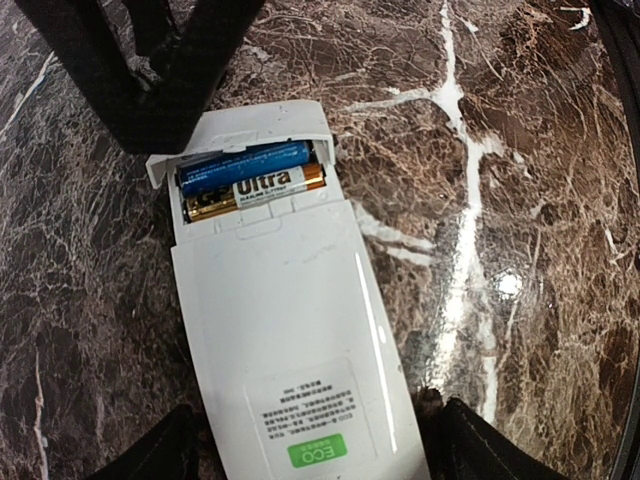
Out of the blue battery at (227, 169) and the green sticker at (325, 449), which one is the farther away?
The blue battery
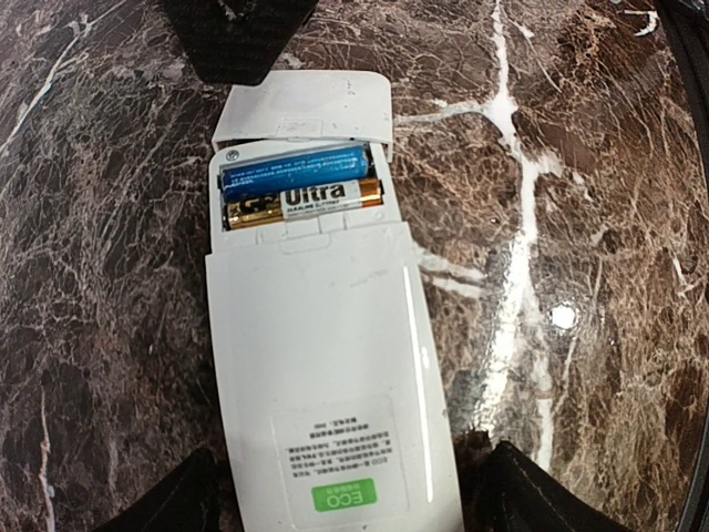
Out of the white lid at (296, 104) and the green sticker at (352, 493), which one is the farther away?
The white lid
